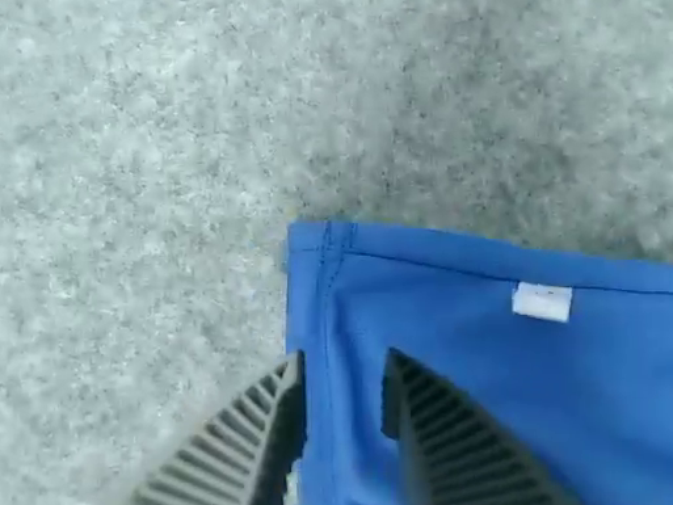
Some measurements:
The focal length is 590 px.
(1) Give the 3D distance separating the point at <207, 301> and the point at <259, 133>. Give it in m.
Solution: 0.053 m
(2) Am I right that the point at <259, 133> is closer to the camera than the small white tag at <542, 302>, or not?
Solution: no
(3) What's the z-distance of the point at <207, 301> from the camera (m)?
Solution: 0.180 m
